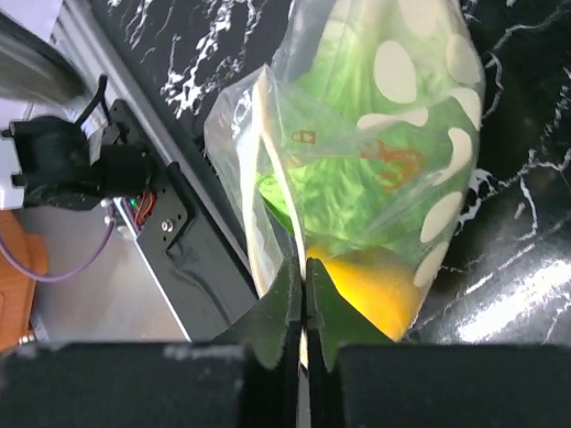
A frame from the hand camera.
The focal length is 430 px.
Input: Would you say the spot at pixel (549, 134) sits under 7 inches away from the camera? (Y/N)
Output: N.
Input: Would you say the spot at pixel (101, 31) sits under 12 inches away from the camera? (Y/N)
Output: N.
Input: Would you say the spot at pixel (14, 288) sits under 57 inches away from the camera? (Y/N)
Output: Y.
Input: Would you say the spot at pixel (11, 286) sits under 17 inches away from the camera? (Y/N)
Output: N.
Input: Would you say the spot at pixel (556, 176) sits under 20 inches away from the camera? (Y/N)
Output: Y.
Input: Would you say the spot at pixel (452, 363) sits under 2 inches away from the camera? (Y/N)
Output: Y.
